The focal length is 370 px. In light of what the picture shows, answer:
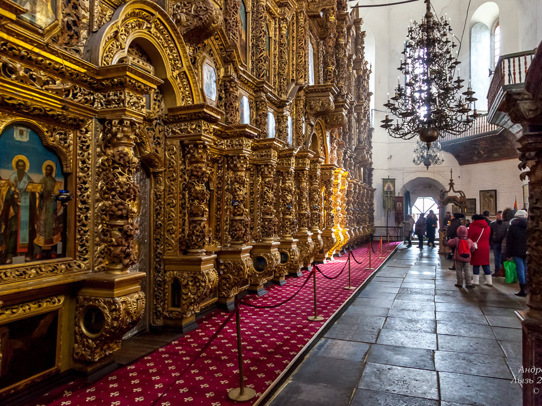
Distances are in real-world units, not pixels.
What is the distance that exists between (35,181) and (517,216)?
903cm

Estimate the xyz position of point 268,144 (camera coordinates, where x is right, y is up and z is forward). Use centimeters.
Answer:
(-6, 131, 832)

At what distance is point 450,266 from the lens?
524 inches

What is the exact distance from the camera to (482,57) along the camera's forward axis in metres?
23.5

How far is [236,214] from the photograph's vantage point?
7140mm

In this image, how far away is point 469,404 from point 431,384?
472mm

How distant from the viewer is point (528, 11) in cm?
1519

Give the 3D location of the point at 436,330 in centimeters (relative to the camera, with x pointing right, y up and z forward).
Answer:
(263, -202, 590)

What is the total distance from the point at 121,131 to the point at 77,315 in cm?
205

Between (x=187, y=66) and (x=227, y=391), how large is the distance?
14.9 ft

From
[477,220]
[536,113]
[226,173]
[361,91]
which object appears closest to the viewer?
[536,113]

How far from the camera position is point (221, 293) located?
6968 millimetres

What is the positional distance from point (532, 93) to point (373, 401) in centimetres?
306

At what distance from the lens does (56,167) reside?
12.9 feet

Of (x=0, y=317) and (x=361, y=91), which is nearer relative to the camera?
(x=0, y=317)

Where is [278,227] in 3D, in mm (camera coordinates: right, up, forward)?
(188, -636, 9756)

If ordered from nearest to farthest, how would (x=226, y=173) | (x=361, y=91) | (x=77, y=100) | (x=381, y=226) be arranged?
(x=77, y=100) < (x=226, y=173) < (x=361, y=91) < (x=381, y=226)

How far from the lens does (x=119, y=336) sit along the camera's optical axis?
4.16 metres

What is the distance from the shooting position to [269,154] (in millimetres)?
8353

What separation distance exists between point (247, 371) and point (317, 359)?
0.97m

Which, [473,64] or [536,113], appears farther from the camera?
[473,64]

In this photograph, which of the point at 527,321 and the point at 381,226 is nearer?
the point at 527,321

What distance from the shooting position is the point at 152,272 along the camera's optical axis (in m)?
5.79
